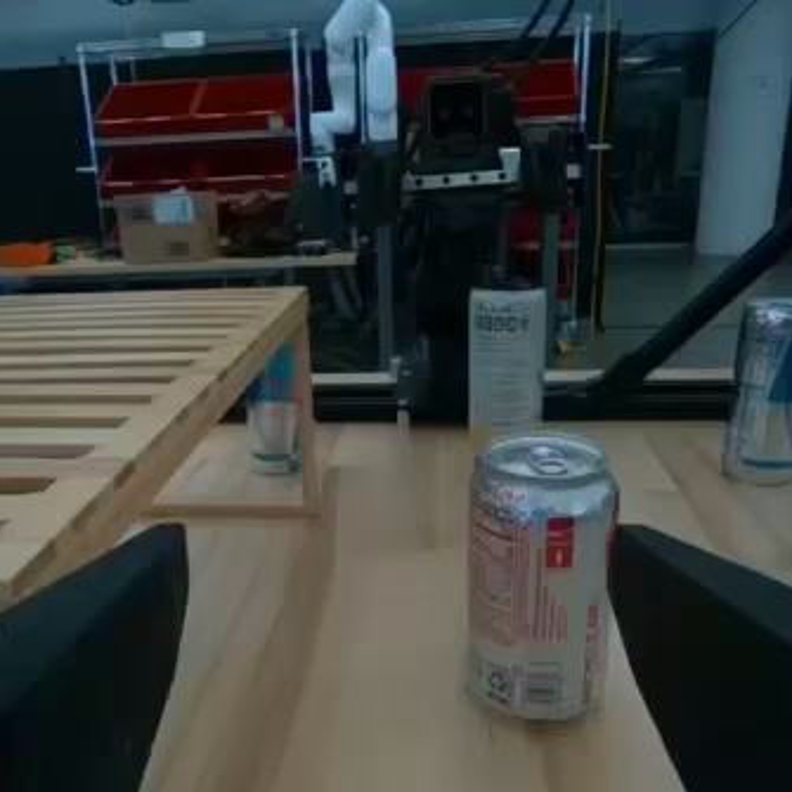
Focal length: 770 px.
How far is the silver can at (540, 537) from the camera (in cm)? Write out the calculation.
True span ≈ 13.0 cm
Endpoints: (525, 717), (549, 432)
Apparent span = √((549 - 525)² + (717 - 432)²) = 286 px
Distance from the camera = focal length × true span / apparent span = 770 × 13.0 / 286 = 35.0 cm
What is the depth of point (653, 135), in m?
4.365
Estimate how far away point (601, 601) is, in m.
0.335
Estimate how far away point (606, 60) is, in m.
4.250
